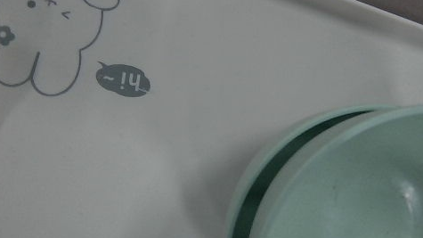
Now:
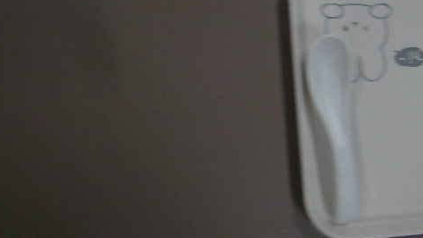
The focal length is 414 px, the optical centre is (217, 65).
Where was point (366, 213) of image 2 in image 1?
out of view
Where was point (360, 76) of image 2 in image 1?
[28, 81]
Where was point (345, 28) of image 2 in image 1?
[31, 3]
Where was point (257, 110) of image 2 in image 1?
out of view
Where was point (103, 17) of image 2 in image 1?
out of view
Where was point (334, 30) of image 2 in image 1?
[12, 1]
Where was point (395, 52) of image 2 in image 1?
[101, 65]
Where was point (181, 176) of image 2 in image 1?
out of view
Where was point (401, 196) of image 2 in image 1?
out of view
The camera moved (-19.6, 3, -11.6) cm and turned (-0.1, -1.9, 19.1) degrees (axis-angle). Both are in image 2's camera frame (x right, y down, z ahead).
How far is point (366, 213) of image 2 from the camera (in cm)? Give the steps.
Same point in image 1: out of view, so can't triangulate
Depth by eye ≈ 33.0 cm
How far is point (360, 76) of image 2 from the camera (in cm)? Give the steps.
Same point in image 1: (28, 81)
Lens distortion: small
Corrected for the turn = (28, 81) rotated by (0.1, 1.9, -19.1) degrees = (59, 138)
Shift in x = 59 - 360 = -301 px
Pixels from centre = 59 - 217 = -158 px
Depth = (focal length · move right - pixels from centre · move ahead) / shift = (414 · (-19.6) - (-158) · (-11.6)) / (-301) = (-8114.4 - 1832.8) / (-301) = -9947.2 / (-301) = 33.0 cm
